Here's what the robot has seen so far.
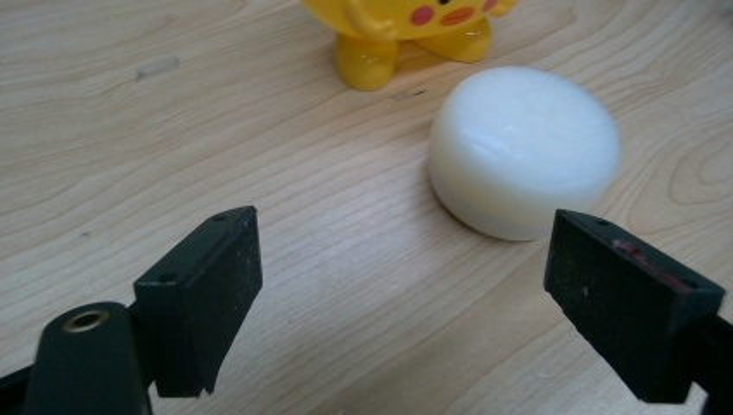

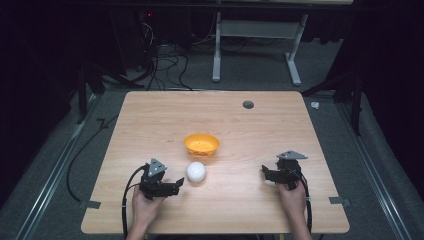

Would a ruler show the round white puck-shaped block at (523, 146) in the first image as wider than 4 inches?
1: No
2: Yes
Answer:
1: No
